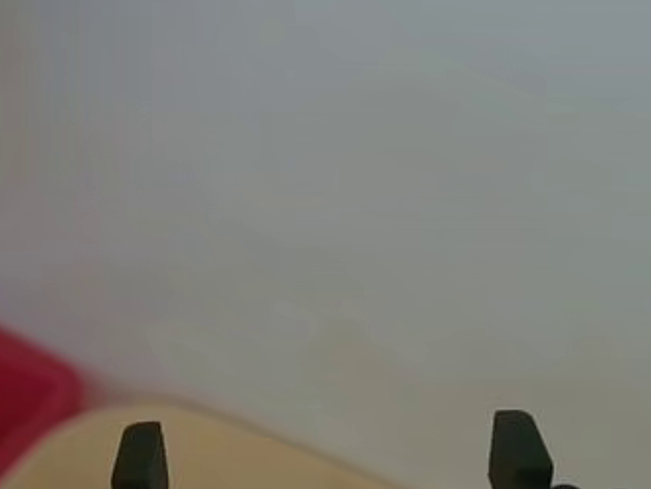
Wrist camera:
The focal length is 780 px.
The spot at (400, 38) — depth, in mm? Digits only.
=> 227
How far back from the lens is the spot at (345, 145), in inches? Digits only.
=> 9.7
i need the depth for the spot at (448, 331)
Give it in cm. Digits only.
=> 26.1
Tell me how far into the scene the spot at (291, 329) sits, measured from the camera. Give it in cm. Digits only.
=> 28.5
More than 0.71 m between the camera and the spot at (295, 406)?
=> No
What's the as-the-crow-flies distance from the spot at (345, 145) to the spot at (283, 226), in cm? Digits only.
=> 3.9
